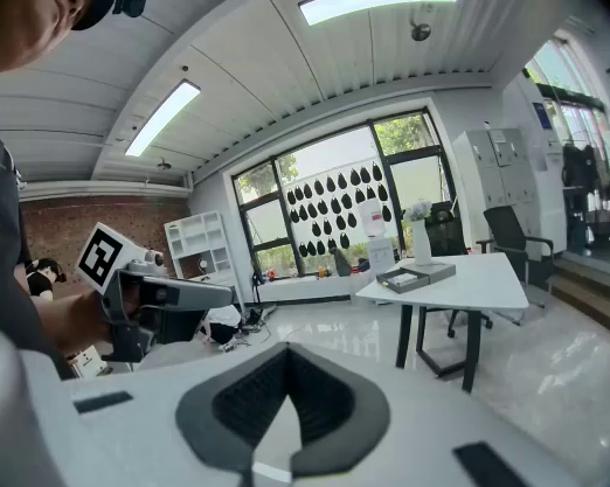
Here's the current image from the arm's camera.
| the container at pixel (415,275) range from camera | 3 feet. |
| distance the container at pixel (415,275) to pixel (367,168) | 7 feet. |
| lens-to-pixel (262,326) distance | 8 feet. |
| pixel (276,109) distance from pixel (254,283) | 9 feet. |
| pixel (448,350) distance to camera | 3 feet. |
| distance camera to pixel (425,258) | 3 feet. |
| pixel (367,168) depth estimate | 8 feet. |
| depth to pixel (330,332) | 6 feet. |
